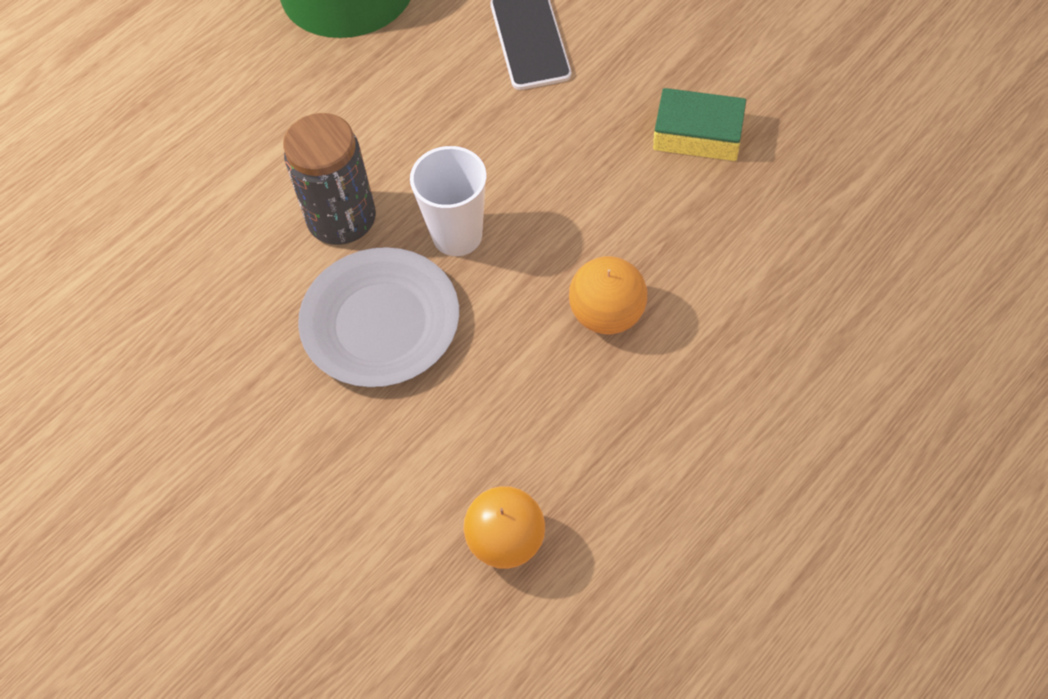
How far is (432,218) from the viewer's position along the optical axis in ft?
4.05

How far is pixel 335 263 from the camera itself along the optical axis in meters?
1.28

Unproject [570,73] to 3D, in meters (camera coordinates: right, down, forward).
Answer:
(0.053, -0.315, 1.405)

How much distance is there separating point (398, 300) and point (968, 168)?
2.060 feet

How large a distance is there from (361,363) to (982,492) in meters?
0.61

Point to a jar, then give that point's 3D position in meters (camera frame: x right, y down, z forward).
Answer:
(329,178), at (-0.191, -0.168, 1.210)

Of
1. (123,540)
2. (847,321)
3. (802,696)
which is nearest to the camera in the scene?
(802,696)

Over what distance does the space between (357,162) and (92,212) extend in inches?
13.08

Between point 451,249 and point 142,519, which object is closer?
point 142,519

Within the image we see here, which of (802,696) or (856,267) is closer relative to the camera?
(802,696)

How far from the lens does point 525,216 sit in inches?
52.00

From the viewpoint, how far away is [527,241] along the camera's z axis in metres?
1.30

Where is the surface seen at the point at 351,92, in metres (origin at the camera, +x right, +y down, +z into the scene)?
(-0.198, -0.295, 1.415)

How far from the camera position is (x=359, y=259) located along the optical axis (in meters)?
1.28

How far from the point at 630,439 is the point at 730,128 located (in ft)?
1.21

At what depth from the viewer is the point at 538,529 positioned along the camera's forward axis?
109.5 centimetres

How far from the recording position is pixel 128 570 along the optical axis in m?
1.15

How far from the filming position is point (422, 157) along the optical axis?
1234 mm

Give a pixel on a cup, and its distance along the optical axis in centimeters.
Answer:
(448,187), 128.3 centimeters
